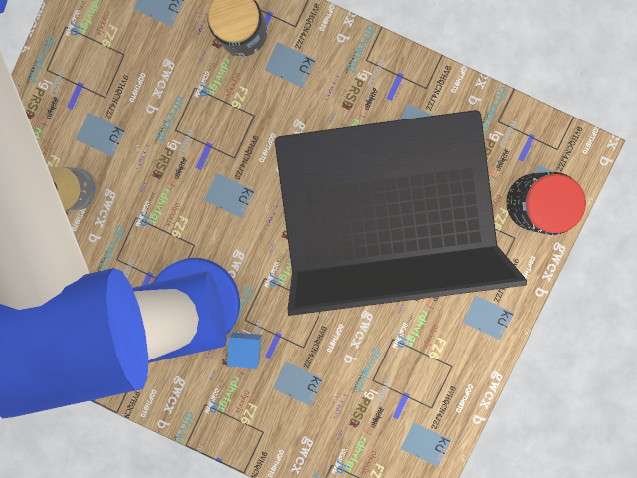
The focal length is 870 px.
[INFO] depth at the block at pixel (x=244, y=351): 4.2 ft.
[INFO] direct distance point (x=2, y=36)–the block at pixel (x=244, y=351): 3.7 ft.
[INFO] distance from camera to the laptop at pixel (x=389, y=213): 4.3 ft.
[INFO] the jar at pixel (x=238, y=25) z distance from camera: 3.9 ft.
